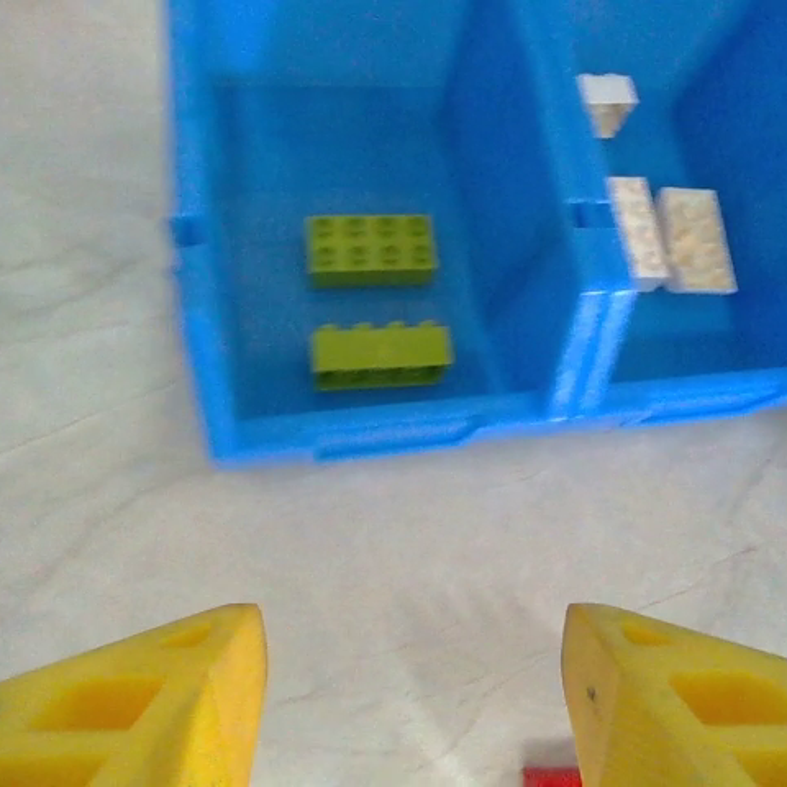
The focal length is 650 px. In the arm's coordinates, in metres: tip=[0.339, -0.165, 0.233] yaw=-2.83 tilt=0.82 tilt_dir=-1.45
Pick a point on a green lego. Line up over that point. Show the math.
Green lego: at (350, 250)
Where the gripper would land: (320, 631)
Offset right in the image ~ 0.007 m
Offset up in the image ~ 0.181 m
Image right, in the arm's axes = (cos(yaw), sin(yaw)) = (cos(-2.83), sin(-2.83)) = (-0.952, -0.307)
Image up, in the arm's axes = (-sin(yaw), cos(yaw)) = (0.307, -0.952)
Move = offset right * image right + offset up * image up = 0.007 * (-0.952, -0.307) + 0.181 * (0.307, -0.952) = (0.049, -0.174) m
Goal = tip + move = (0.339, -0.165) + (0.049, -0.174) = (0.388, -0.339) m
Distance to move = sqrt(0.049**2 + (-0.174)**2) = 0.181 m
Already lined up (within 0.02 m)? 0.181 >= 0.02, so no
